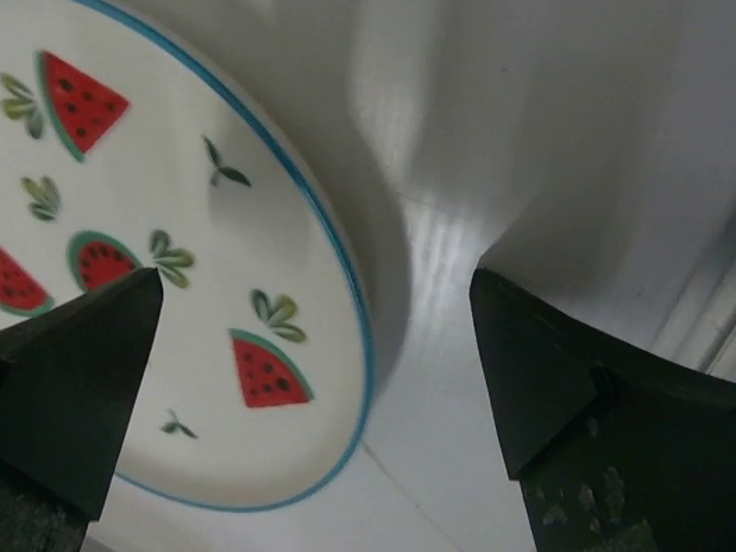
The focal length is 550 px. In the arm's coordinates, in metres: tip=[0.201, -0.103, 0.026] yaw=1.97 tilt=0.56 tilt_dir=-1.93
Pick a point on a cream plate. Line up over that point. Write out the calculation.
Cream plate: pixel (63, 150)
Spot straight below the gripper: (330, 262)
Gap right in the picture ≈ -0.097 m
Gap up in the picture ≈ 0.020 m
Picture right, in the arm's axes = (cos(yaw), sin(yaw)) = (cos(1.97), sin(1.97)) = (-0.389, 0.921)
Picture up, in the arm's axes = (-sin(yaw), cos(yaw)) = (-0.921, -0.389)
Move = gap right × picture right + gap up × picture up = -0.097 × (-0.389, 0.921) + 0.020 × (-0.921, -0.389) = (0.019, -0.097) m
Target = tip + move = (0.201, -0.103) + (0.019, -0.097) = (0.220, -0.200) m
Length of the move = √(0.019² + (-0.097)²) = 0.099 m
Lined up to begin with (within 0.02 m)? 0.099 ≥ 0.02, so no
